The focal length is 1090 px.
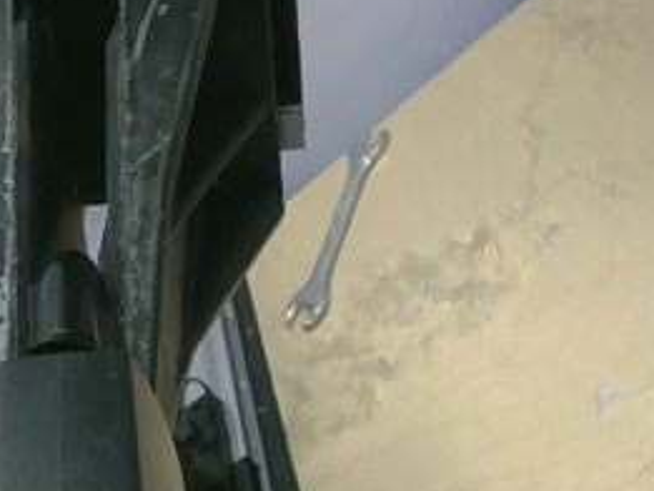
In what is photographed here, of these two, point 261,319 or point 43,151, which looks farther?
point 261,319

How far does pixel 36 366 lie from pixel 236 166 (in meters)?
0.09

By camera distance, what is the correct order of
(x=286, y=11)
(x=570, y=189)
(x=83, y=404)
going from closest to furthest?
(x=83, y=404) → (x=286, y=11) → (x=570, y=189)

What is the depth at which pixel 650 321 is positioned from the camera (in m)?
0.57

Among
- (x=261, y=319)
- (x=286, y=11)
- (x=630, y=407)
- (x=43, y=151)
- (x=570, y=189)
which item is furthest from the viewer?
(x=261, y=319)

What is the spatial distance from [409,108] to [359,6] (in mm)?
84

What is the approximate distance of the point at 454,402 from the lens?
24.62 inches

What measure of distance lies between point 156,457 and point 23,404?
1.7 cm

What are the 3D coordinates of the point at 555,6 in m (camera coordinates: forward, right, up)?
(0.786, 0.151, 0.164)

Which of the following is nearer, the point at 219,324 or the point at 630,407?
the point at 630,407

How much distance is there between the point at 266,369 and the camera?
75.9cm

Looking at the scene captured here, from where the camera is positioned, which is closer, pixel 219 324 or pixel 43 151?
pixel 43 151

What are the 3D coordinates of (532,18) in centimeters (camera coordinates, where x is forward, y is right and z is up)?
(79.6, 13.8, 15.8)

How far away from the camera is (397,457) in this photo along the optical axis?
62.9 centimetres

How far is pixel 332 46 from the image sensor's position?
2.745 feet

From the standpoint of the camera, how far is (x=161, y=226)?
0.17m

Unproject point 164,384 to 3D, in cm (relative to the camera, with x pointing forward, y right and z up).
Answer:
(16.4, -2.5, -2.1)

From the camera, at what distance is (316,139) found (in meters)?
0.88

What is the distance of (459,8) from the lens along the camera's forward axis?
839mm

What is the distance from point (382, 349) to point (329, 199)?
173mm

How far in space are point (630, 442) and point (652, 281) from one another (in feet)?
0.30

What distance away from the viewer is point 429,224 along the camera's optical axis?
733mm

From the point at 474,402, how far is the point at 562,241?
106 mm
